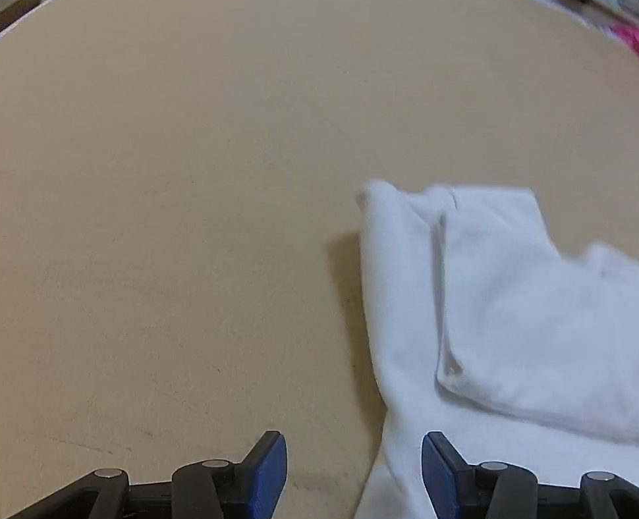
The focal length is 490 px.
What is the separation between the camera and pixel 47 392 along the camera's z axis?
0.176 metres

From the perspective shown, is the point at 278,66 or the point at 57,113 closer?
the point at 57,113

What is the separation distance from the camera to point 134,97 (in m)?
0.326

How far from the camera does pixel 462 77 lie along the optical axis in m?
0.493

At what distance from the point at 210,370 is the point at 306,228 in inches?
4.10

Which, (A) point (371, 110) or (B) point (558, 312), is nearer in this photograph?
(B) point (558, 312)

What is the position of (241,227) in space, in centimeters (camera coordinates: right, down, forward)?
(-4.2, -1.8, 26.3)

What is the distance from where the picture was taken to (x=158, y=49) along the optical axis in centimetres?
38.2

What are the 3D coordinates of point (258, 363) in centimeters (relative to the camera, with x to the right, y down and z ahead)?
(-2.7, 4.5, 21.1)

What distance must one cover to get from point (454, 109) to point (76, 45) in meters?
0.349

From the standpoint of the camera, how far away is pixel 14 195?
0.241 m

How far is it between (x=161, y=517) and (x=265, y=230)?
0.192m

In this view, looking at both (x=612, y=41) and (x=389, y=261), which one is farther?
(x=612, y=41)

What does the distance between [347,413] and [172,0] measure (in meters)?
0.474

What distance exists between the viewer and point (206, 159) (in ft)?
0.968

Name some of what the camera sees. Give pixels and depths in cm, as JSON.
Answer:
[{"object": "white garment", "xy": [569, 347], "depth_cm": 23.9}]

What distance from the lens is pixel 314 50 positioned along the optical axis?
441 millimetres

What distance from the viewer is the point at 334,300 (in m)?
0.244
